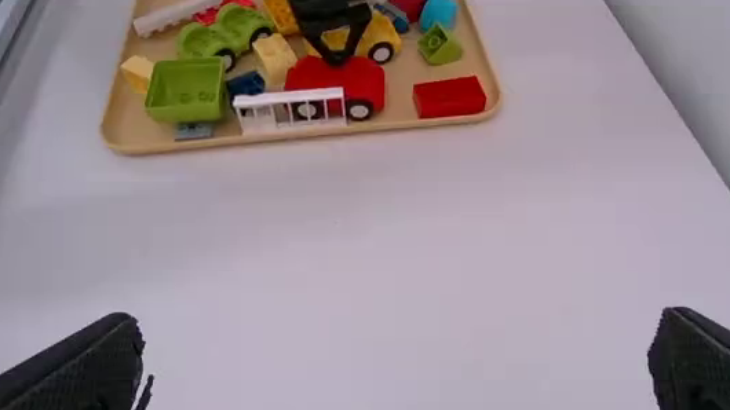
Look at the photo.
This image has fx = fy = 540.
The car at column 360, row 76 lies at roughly 52 cm from the camera.
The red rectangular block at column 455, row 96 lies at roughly 51 cm from the camera.
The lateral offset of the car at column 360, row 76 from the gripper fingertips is 4 cm to the left.
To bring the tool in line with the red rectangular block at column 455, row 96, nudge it right.
